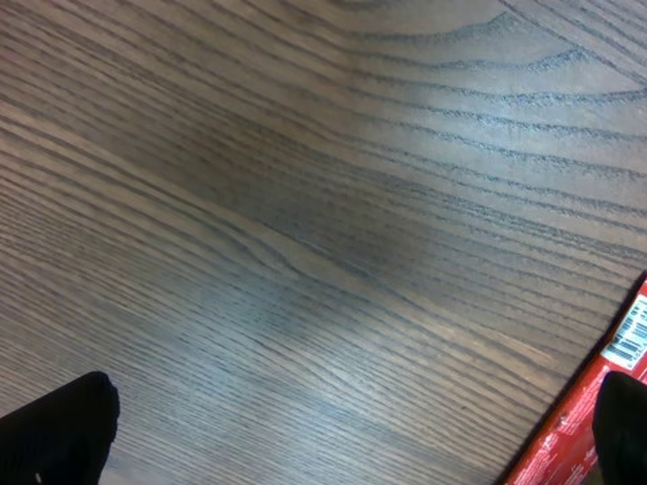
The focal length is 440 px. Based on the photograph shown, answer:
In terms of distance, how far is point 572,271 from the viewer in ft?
0.625

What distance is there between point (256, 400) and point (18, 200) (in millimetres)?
148

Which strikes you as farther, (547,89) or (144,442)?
(144,442)

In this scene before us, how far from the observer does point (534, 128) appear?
0.576 feet

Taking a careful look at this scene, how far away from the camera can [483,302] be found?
0.199m

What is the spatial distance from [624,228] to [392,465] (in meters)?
0.164

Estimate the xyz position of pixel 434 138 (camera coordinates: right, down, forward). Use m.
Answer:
(0.047, -0.044, 0.181)

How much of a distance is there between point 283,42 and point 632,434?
169 mm

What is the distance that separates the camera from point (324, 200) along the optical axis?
0.634 ft

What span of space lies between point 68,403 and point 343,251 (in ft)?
0.443

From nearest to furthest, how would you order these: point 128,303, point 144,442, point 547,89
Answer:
1. point 547,89
2. point 128,303
3. point 144,442

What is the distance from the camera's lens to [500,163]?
0.181m

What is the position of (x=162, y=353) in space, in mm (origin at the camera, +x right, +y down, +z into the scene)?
(-81, 56, 225)

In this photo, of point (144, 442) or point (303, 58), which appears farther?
point (144, 442)

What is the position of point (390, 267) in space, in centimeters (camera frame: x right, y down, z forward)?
(3.1, 1.1, 19.9)

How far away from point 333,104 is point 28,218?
0.497 ft

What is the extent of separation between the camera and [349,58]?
17.6 cm

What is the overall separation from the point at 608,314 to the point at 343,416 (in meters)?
0.138

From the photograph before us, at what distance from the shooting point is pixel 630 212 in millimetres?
181

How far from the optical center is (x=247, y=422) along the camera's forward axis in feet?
0.761

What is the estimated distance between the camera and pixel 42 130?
19.7cm

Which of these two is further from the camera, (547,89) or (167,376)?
(167,376)

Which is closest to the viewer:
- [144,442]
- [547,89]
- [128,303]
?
[547,89]
